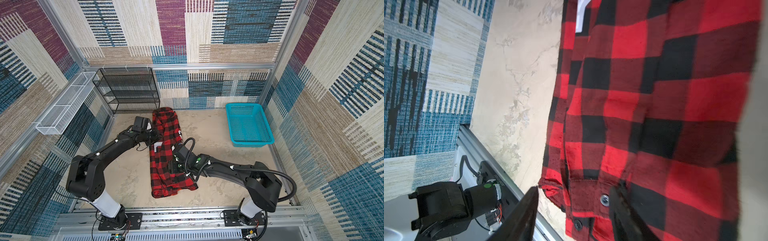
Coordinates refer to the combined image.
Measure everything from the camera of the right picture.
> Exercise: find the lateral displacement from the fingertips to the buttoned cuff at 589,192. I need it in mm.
right by 23 mm
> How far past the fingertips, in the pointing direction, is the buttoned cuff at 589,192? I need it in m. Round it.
approx. 0.06 m
